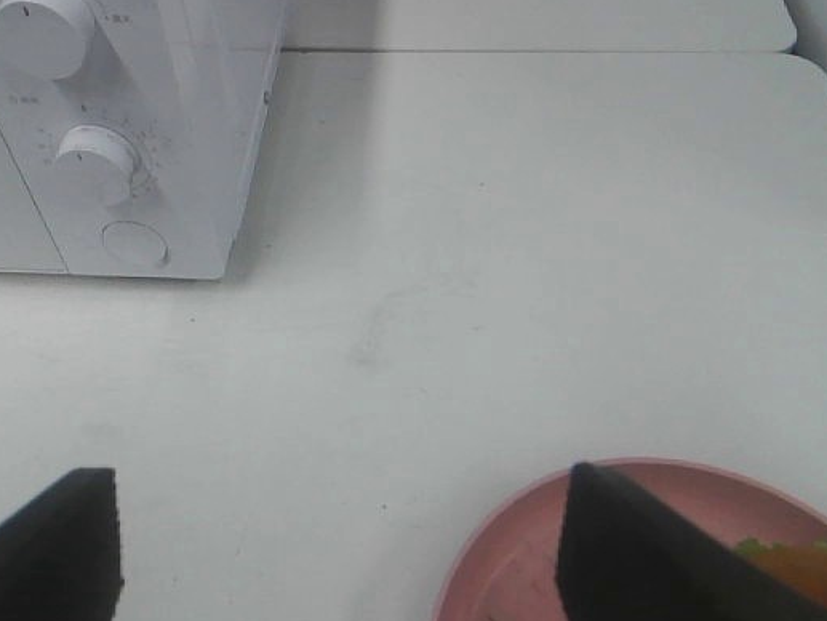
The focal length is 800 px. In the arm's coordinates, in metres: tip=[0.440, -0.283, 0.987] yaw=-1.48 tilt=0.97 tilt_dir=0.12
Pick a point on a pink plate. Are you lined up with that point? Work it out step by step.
Pink plate: pixel (514, 604)
Where the gripper would land if lowered vertically: below the picture
Error right in the picture ≈ 0.074 m
Error up in the picture ≈ 0.054 m
Picture right, in the arm's axes = (cos(yaw), sin(yaw)) = (cos(-1.48), sin(-1.48)) = (0.091, -0.996)
Picture up, in the arm's axes = (-sin(yaw), cos(yaw)) = (0.996, 0.091)
Move = error right × picture right + error up × picture up = 0.074 × (0.091, -0.996) + 0.054 × (0.996, 0.091) = (0.061, -0.069) m
New position = tip + move = (0.440, -0.283) + (0.061, -0.069) = (0.501, -0.352) m
Length of the move = √(0.061² + (-0.069)²) = 0.092 m
Lined up (within 0.02 m)? 0.092 ≥ 0.02, so no
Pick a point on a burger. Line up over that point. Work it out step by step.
Burger: pixel (792, 564)
Where the gripper would land if lowered vertically: below the picture
Error right in the picture ≈ 0.155 m
Error up in the picture ≈ 0.045 m
Picture right, in the arm's axes = (cos(yaw), sin(yaw)) = (cos(-1.48), sin(-1.48)) = (0.091, -0.996)
Picture up, in the arm's axes = (-sin(yaw), cos(yaw)) = (0.996, 0.091)
Move = error right × picture right + error up × picture up = 0.155 × (0.091, -0.996) + 0.045 × (0.996, 0.091) = (0.059, -0.150) m
New position = tip + move = (0.440, -0.283) + (0.059, -0.150) = (0.499, -0.433) m
Length of the move = √(0.059² + (-0.150)²) = 0.161 m
Lined up to begin with (within 0.02 m)? 0.161 ≥ 0.02, so no
